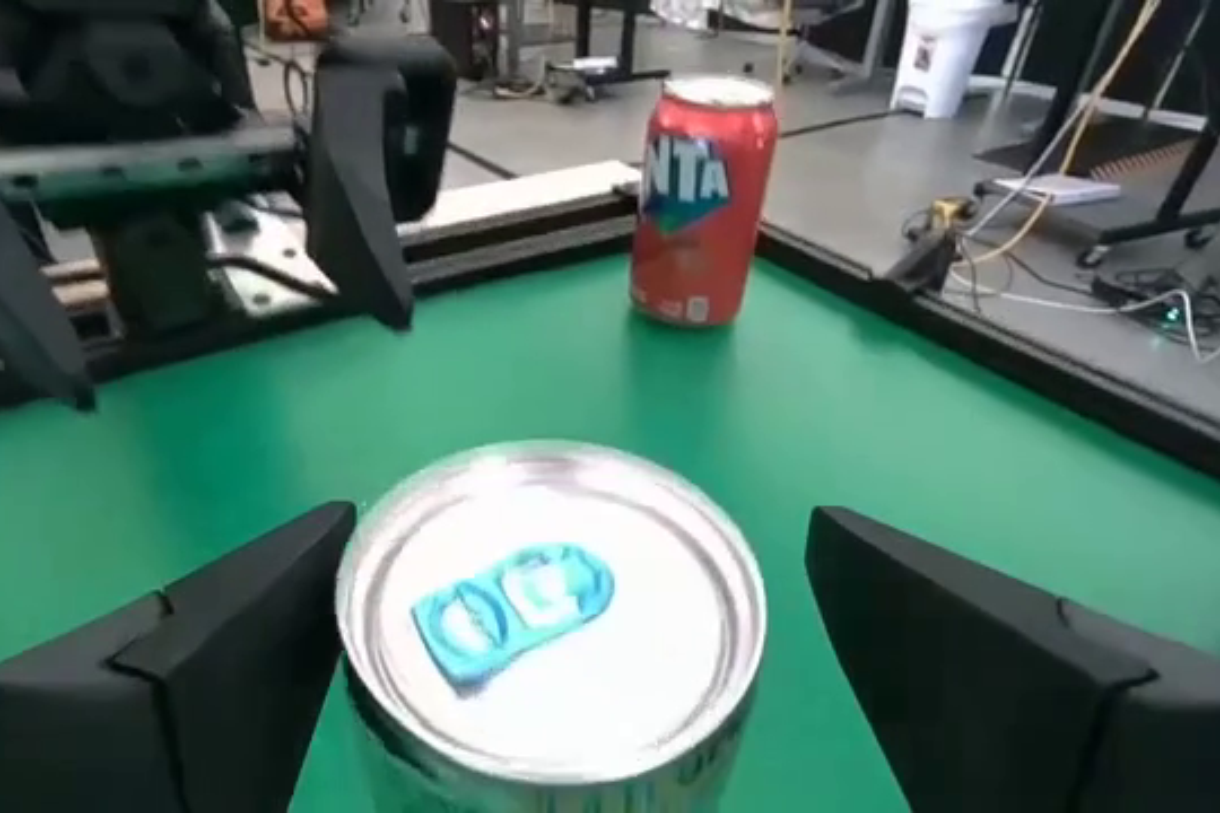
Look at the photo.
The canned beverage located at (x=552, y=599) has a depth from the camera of 9 cm.
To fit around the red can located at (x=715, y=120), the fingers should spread 6 cm.
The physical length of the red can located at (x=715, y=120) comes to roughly 13 cm.
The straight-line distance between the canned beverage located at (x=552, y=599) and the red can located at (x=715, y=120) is 32 cm.
